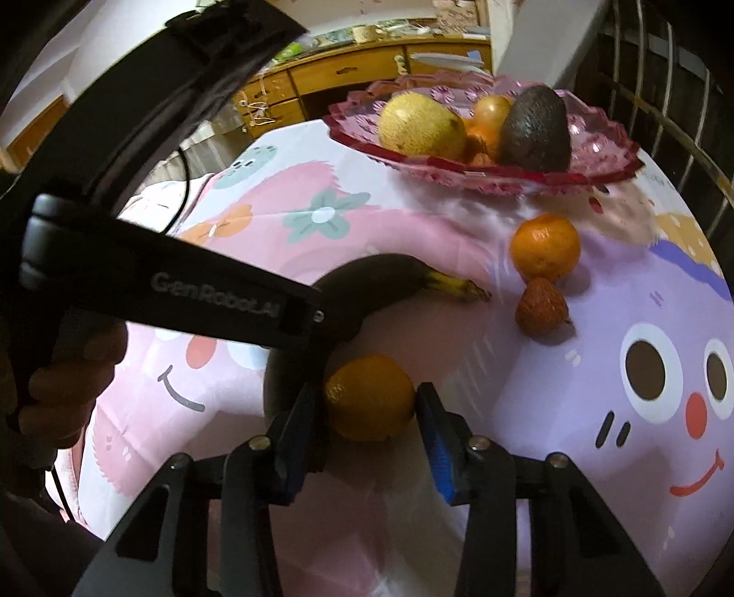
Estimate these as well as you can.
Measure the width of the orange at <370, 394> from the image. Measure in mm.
36 mm
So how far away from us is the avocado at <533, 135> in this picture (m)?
0.130 m
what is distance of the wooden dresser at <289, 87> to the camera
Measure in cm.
87.5 cm
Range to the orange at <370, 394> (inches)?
4.1 in
